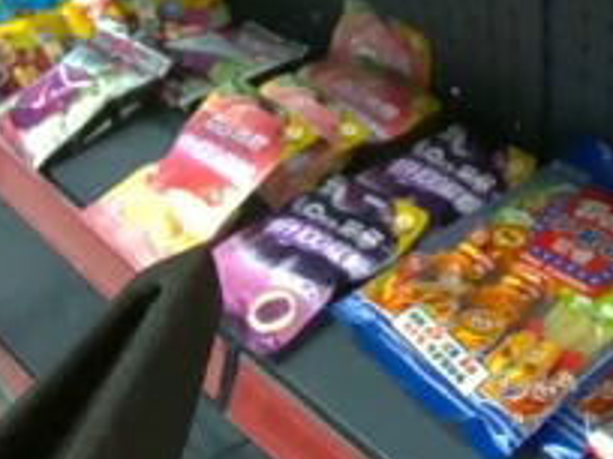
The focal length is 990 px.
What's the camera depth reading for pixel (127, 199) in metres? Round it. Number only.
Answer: 0.79
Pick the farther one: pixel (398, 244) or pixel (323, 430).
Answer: pixel (398, 244)
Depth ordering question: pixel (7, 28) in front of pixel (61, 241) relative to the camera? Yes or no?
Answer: No.
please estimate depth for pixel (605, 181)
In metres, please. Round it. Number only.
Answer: 0.67
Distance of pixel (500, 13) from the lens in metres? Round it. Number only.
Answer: 0.74
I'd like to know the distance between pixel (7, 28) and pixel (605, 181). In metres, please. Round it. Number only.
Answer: 0.60
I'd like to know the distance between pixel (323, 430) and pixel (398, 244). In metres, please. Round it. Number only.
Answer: 0.16
